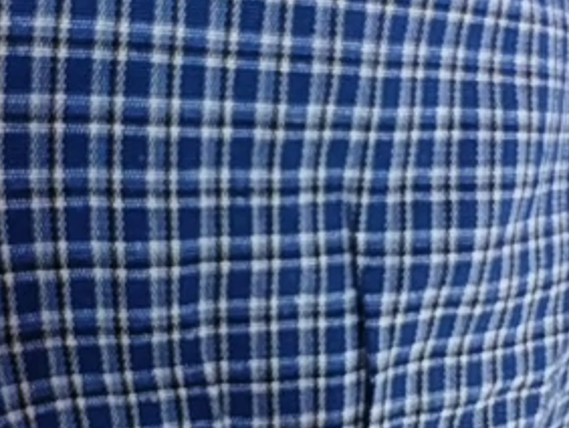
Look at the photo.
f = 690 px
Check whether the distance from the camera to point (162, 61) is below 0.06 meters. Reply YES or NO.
NO
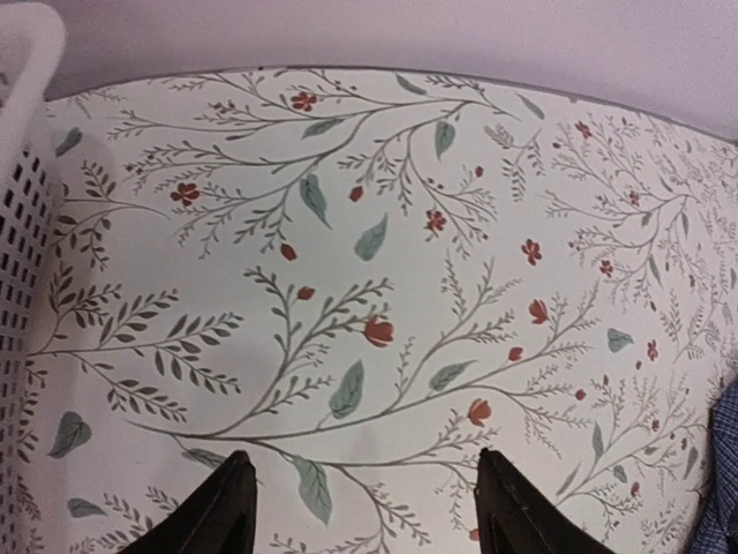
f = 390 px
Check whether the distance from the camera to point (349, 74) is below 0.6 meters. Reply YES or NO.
YES
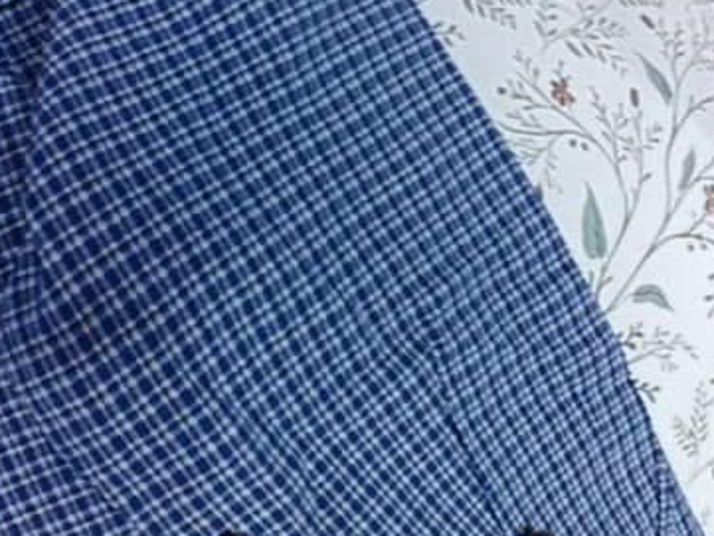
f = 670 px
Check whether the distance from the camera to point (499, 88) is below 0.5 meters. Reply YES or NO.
YES
